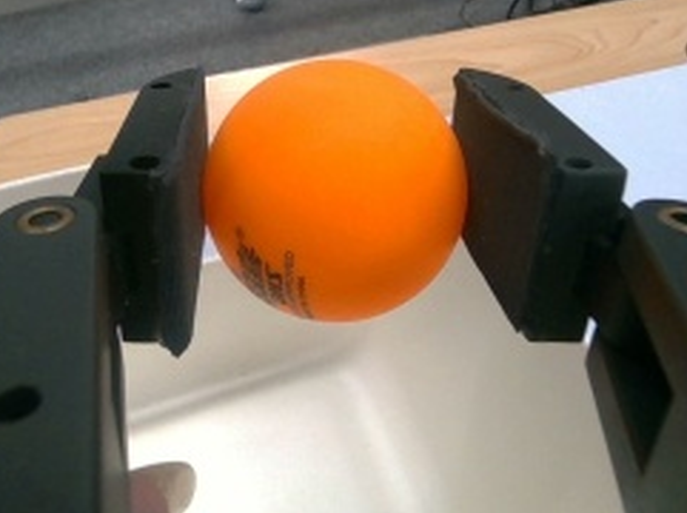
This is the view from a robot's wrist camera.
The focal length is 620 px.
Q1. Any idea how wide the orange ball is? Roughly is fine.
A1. 5 cm

